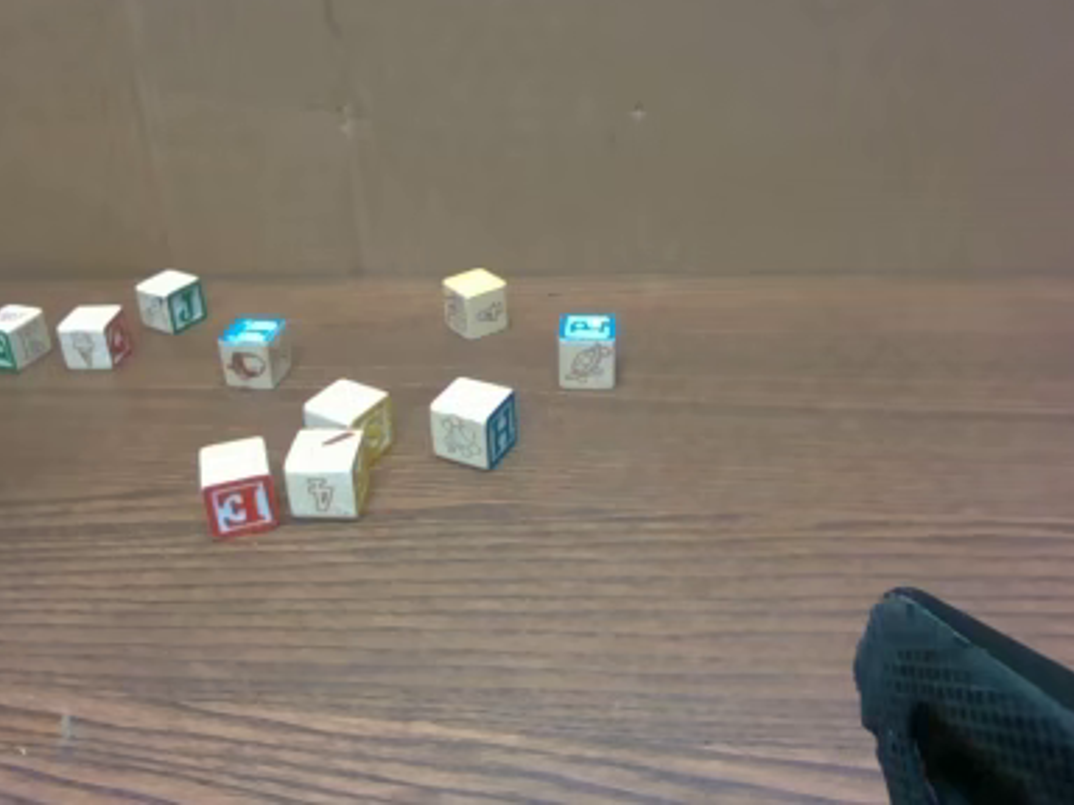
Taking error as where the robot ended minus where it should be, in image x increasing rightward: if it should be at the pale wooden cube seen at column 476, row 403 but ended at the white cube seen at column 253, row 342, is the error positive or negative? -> negative
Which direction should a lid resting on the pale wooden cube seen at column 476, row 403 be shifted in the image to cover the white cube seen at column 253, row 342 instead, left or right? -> left
